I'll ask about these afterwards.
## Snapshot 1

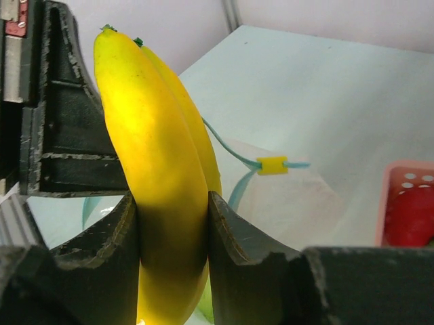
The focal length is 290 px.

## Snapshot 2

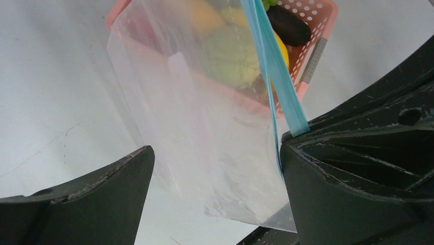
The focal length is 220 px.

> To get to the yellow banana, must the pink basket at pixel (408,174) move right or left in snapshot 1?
left
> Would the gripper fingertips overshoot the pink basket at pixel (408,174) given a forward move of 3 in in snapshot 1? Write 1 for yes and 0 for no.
0
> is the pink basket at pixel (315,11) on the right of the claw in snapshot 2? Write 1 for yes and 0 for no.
1
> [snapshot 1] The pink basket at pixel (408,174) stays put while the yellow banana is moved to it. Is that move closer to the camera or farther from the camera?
farther
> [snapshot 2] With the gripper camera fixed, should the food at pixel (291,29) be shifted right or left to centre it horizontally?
left
